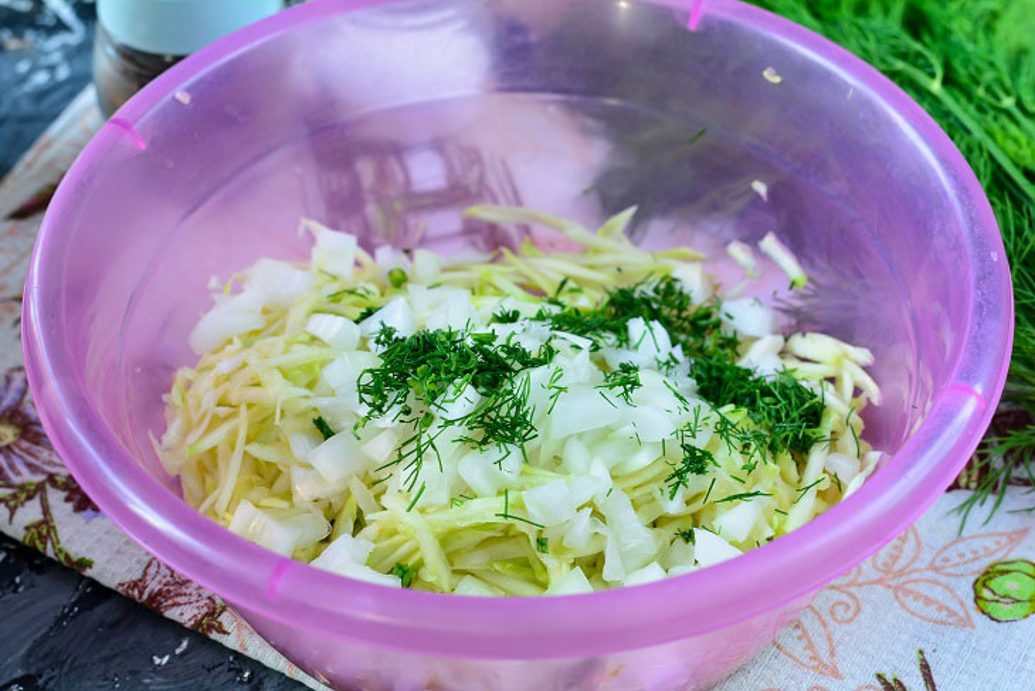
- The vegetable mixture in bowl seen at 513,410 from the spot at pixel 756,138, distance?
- ~128 mm
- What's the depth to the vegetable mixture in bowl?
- ~444 mm
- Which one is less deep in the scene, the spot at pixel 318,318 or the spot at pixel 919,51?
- the spot at pixel 318,318
